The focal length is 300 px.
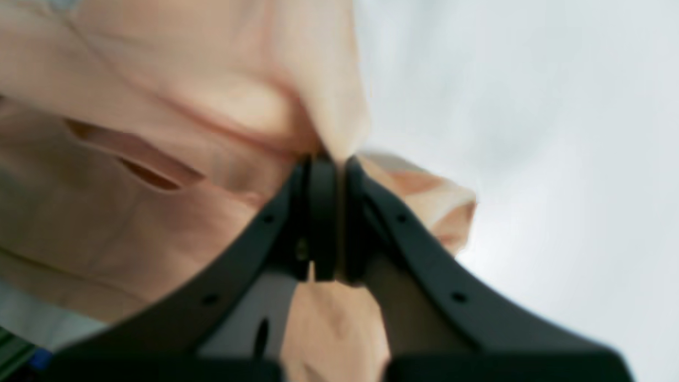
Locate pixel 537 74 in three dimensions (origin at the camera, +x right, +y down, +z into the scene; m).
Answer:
(0.131, -0.078, 0.201)

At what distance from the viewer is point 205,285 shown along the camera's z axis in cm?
6.1

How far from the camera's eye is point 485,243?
21.6 cm

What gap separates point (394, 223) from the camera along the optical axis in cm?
8.1

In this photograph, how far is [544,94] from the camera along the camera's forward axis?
0.204 meters

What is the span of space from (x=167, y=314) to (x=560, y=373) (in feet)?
0.202

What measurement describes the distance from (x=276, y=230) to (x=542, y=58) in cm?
21.5

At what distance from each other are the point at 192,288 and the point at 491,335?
0.056 m

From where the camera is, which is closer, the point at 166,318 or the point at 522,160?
the point at 166,318

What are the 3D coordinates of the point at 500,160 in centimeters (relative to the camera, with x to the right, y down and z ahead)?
(11.0, -2.1, 20.8)

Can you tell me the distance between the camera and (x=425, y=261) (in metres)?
0.069

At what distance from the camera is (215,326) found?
51 millimetres

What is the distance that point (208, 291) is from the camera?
0.060 m

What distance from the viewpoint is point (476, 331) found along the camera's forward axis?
51 millimetres

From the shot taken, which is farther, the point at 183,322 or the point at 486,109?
the point at 486,109

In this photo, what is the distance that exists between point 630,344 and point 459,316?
30.2cm

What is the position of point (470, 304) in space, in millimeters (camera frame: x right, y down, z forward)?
(25, 21, 57)

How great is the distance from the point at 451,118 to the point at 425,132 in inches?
0.78

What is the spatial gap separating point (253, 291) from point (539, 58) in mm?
229

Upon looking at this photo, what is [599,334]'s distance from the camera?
0.783 feet
